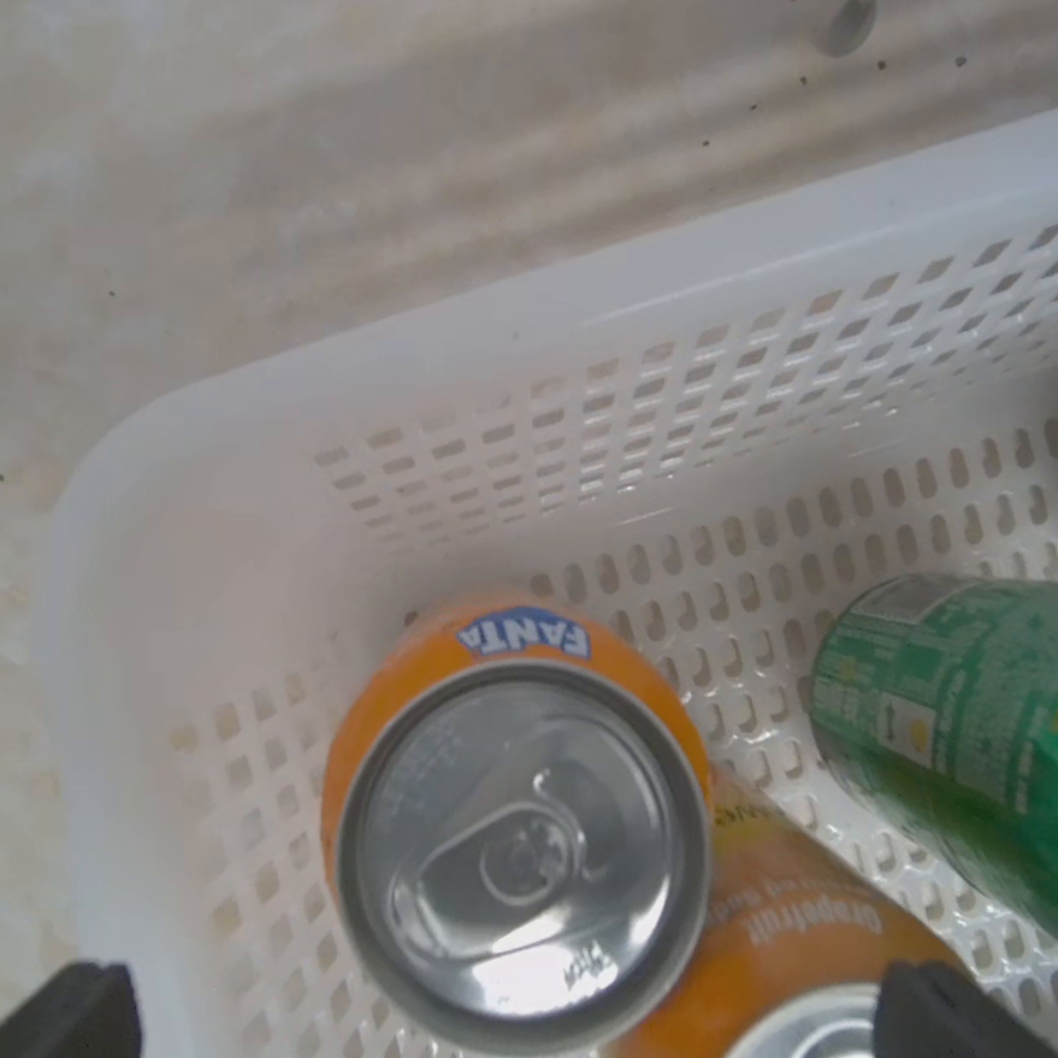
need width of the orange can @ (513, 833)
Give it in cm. Maybe 5.5 cm.
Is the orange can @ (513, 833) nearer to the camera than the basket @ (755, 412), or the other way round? The orange can is closest.
